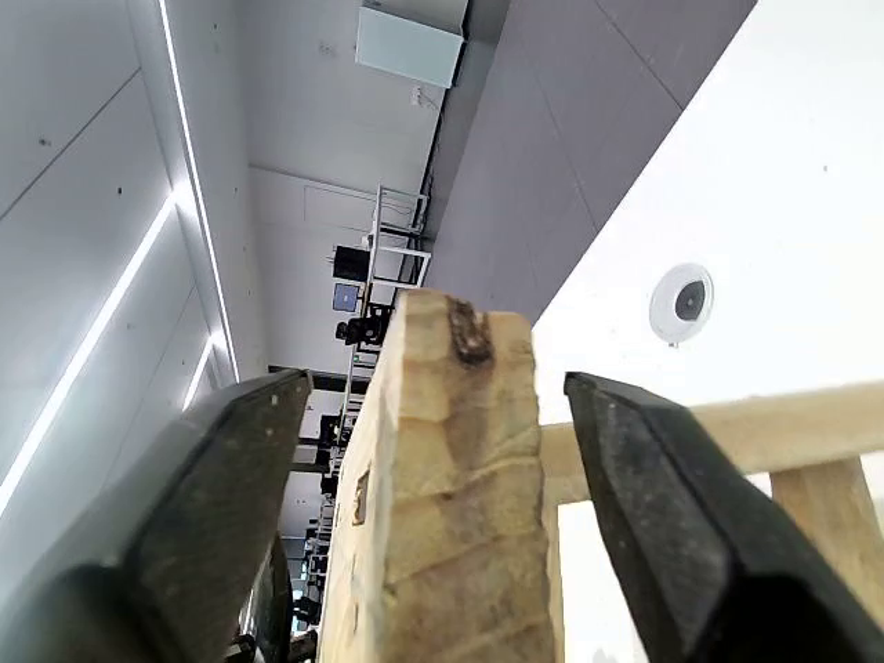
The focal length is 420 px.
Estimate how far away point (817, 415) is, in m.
0.114
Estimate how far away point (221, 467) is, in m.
0.063
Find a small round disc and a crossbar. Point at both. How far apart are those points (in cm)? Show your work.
Small round disc: at (681, 301), depth ≈ 30.0 cm
Crossbar: at (774, 421), depth ≈ 11.2 cm
Difference across the image ≈ 10.1 cm
Depth difference = 30.0 − 11.2 = 18.8 cm
Total distance = √(difference across the image² + depth difference²) = √(10.1² + 18.8²) = 21.3 cm
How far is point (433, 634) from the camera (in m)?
0.056
